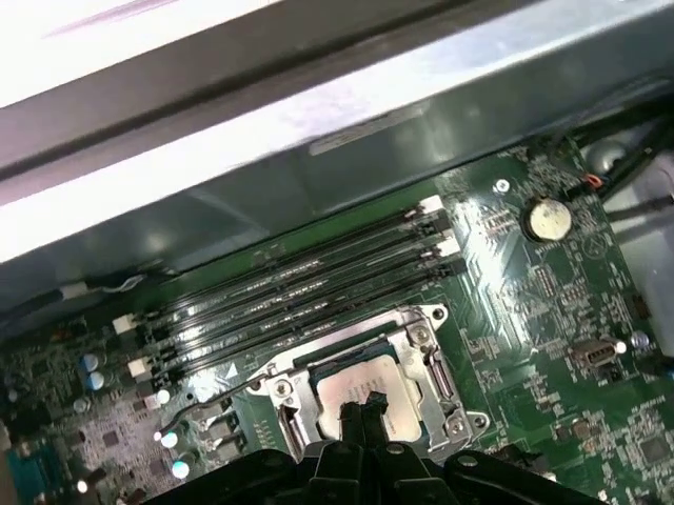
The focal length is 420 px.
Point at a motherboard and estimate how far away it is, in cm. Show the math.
Position in the image: (471, 295)
Endpoints: (55, 325), (649, 323)
Apparent size = sqrt((649 - 55)^2 + (325 - 323)^2) = 594 px
Actual size: about 29.3 cm
Depth = focal length * actual size / apparent size = 420 * 29.3 / 594 = 20.7 cm
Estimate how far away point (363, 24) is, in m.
0.053
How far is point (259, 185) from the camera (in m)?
0.109
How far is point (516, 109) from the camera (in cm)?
14.3
